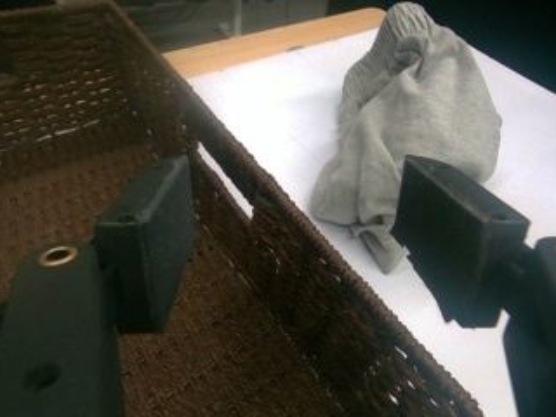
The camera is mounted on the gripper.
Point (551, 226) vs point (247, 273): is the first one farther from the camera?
yep
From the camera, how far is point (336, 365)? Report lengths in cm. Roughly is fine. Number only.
22
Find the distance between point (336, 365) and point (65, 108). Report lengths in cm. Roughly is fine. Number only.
32
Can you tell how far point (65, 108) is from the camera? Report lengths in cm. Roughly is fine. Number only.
34
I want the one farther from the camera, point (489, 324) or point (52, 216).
point (52, 216)
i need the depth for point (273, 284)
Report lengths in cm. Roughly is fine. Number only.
25
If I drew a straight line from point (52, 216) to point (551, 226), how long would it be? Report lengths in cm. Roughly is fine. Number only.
46
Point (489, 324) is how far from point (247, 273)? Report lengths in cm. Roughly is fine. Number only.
21
